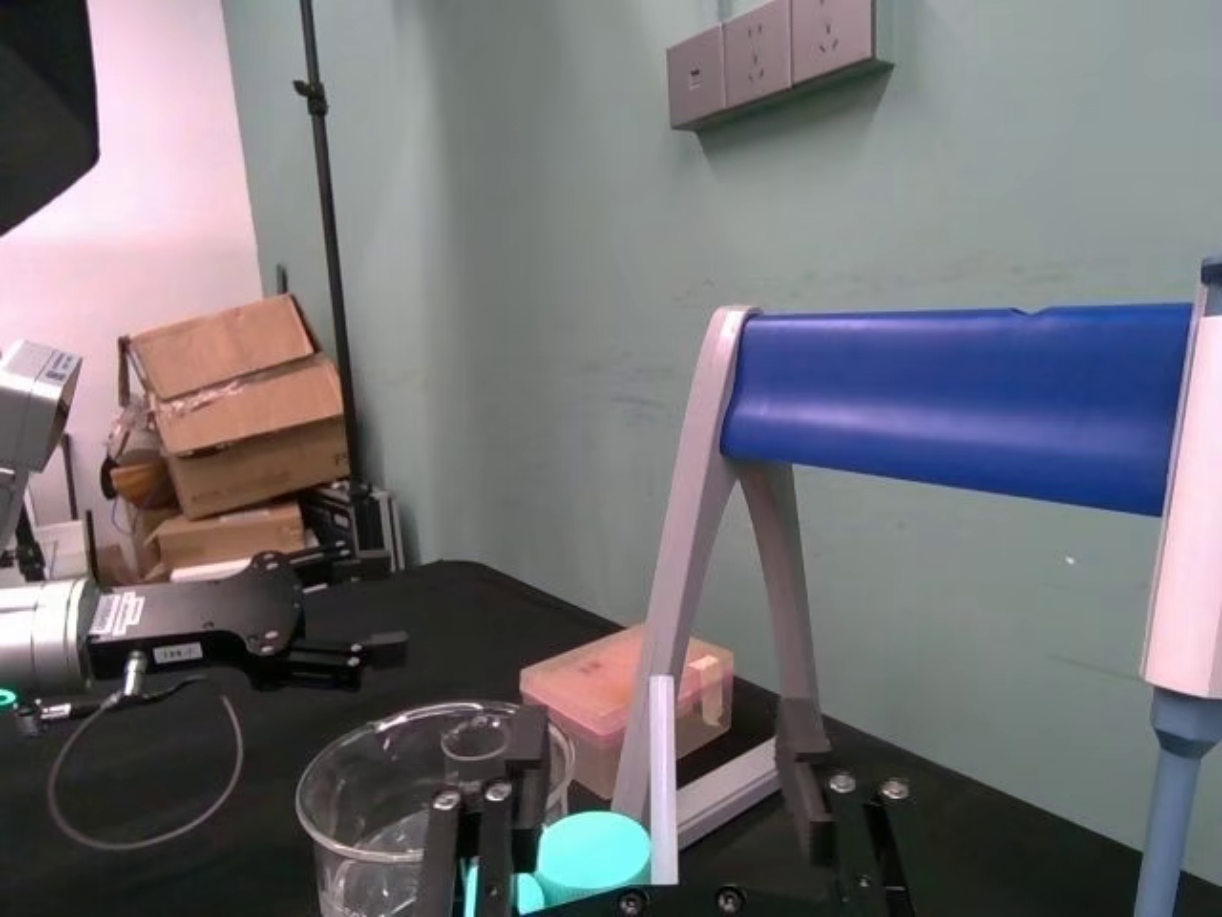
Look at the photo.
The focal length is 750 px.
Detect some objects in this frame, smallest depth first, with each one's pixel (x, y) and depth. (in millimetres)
- turquoise bottle cap: [583, 854], 208 mm
- clear glass beaker: [363, 801], 285 mm
- clear plastic box: [587, 690], 451 mm
- cardboard box: [178, 541], 1606 mm
- cardboard box: [247, 407], 1660 mm

